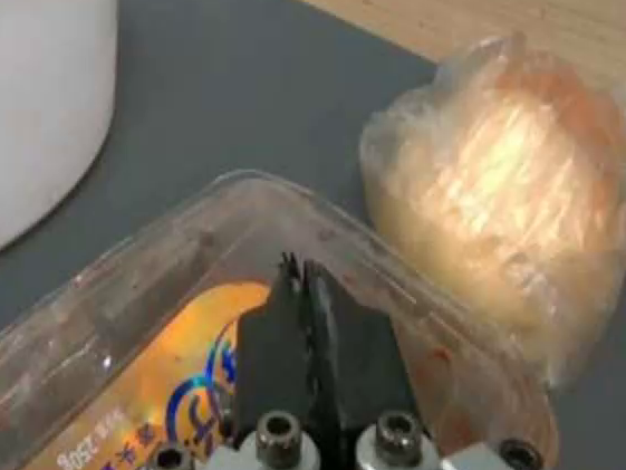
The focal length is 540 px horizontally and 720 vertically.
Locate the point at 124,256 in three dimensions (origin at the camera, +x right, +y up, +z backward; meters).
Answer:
(-0.069, -0.005, -0.191)

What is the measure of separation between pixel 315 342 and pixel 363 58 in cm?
21.2

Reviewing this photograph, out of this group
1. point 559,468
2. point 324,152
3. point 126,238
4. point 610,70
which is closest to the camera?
point 559,468

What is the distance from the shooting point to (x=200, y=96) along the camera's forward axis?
10.45 inches

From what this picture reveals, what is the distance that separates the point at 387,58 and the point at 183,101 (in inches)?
4.54

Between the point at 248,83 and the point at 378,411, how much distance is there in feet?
0.664

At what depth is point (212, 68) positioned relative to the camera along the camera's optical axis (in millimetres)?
284

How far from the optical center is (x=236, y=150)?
0.794 ft

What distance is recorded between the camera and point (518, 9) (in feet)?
1.230

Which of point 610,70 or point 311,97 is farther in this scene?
point 610,70

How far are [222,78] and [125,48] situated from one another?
58mm

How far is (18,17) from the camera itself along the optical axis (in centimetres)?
15.1

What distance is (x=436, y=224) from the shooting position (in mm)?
167

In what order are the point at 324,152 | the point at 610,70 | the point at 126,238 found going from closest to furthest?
the point at 126,238 → the point at 324,152 → the point at 610,70

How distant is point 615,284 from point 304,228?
0.101 metres

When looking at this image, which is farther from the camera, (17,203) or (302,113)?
(302,113)

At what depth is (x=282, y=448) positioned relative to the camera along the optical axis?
8.9 cm

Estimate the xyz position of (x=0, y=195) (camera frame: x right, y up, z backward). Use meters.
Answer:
(-0.105, 0.010, -0.172)

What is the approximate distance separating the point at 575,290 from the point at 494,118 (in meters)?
0.044

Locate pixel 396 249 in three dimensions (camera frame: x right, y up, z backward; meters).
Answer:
(0.027, -0.004, -0.181)

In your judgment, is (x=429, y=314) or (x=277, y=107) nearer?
(x=429, y=314)

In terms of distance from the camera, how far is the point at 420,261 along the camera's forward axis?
0.569 ft

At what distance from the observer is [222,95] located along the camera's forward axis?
0.882 ft
